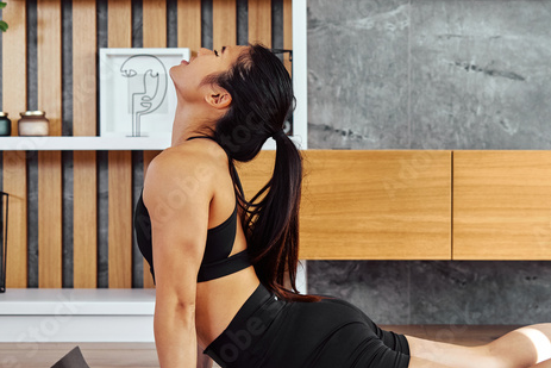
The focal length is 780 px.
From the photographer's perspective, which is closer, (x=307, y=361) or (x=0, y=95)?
(x=307, y=361)

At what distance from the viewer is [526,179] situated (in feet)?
8.09

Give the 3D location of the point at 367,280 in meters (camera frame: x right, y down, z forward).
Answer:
(0.35, 0.36, 2.91)

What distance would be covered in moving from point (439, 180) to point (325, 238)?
16.4 inches

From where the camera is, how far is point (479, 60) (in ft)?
9.42

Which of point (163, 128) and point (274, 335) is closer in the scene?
point (274, 335)

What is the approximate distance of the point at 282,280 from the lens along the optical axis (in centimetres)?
170

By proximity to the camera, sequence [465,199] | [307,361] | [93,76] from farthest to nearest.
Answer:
[93,76] > [465,199] > [307,361]

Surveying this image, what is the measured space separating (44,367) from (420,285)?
137 cm

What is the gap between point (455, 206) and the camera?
2488 millimetres

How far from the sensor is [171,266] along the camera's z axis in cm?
149

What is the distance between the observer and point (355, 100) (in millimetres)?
2901

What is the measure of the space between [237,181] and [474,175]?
1146mm

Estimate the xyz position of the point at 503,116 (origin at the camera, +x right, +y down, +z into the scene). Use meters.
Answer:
(0.86, -0.26, 2.87)

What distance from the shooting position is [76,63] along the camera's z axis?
9.58 feet

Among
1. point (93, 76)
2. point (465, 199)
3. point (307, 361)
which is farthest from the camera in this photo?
point (93, 76)

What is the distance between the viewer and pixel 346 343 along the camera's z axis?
1525 mm

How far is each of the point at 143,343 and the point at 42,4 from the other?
1.31 m

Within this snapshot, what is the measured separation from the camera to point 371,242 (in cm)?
252

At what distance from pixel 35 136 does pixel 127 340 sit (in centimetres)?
78

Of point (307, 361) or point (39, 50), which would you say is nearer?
point (307, 361)

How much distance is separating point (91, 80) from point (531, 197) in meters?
1.64

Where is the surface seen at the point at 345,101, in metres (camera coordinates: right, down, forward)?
(0.27, -0.31, 2.91)
